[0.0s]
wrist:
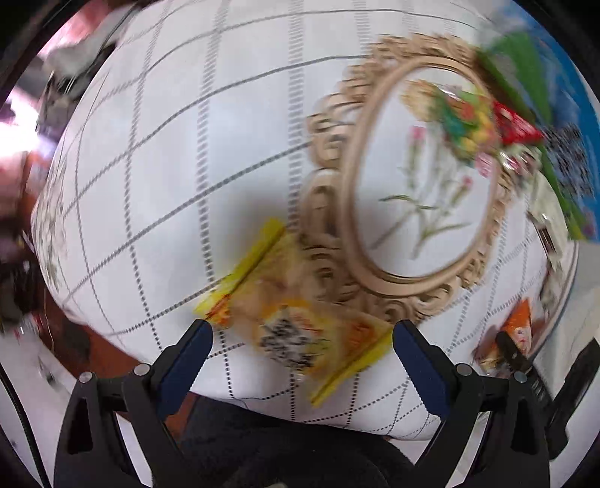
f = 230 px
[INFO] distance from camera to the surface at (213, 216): 0.133 m
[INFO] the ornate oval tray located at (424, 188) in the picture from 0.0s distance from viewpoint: 0.141 m
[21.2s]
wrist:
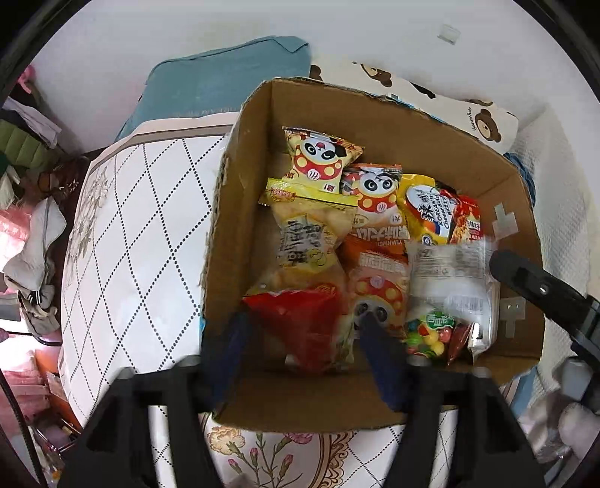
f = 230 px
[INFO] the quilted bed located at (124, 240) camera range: 0.207 m
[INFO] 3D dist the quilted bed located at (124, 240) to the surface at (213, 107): 0.678 m
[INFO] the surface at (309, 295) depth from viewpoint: 0.169 m
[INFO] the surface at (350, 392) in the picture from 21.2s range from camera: 0.147 m
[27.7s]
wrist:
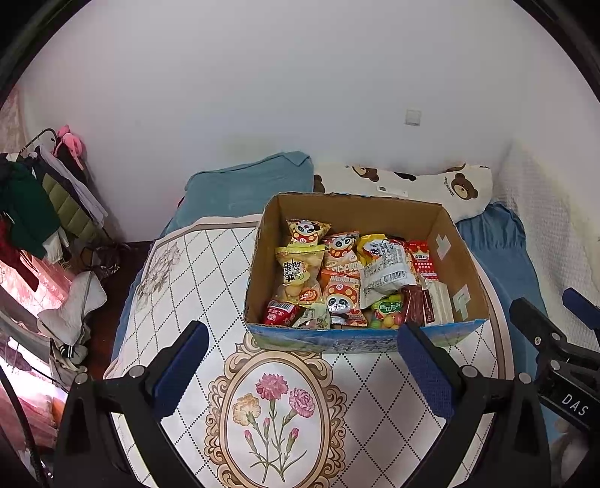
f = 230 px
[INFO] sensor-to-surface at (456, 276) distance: 0.323 m
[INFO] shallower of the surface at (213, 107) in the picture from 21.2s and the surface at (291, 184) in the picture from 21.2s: the surface at (291, 184) in the picture from 21.2s
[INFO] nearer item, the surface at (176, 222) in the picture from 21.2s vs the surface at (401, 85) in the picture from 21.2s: the surface at (176, 222) in the picture from 21.2s
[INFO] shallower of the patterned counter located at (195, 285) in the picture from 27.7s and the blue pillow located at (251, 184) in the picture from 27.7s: the patterned counter
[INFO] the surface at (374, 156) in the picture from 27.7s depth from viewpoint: 1.050 m
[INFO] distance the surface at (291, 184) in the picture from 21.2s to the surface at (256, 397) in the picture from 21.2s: 0.171 m
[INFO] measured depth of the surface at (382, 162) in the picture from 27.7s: 1.068 m
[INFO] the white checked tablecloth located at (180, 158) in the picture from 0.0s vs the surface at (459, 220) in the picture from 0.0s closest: the white checked tablecloth located at (180, 158) in the picture from 0.0s
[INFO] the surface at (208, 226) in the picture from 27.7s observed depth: 0.496 m
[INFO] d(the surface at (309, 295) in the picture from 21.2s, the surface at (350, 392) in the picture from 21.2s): 0.081 m
